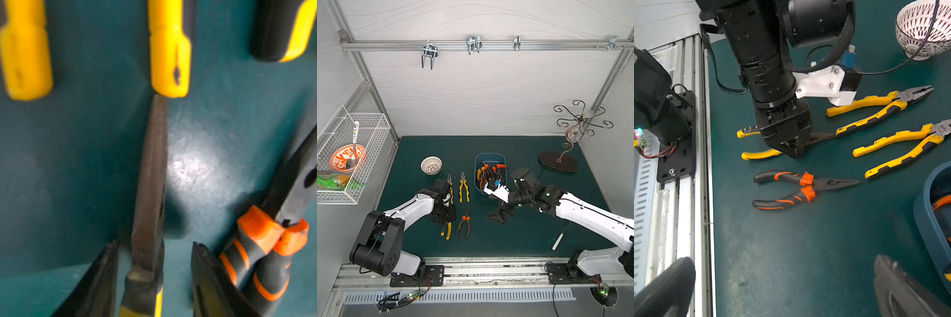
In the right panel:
Question: what sideways move puts the gripper in line with the storage box at (x=926, y=225)?
Answer: 169 millimeters right.

Question: Report the distance the storage box at (x=926, y=225) lies ahead of the fingertips along the gripper's heading.
Answer: Close to 107 millimeters.

